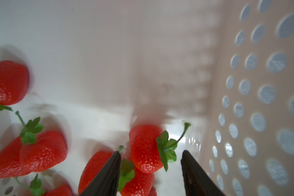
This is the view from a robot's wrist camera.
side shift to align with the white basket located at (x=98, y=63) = Left by 2 in
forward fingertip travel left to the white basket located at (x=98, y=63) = 2 in
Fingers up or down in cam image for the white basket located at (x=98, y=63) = Up
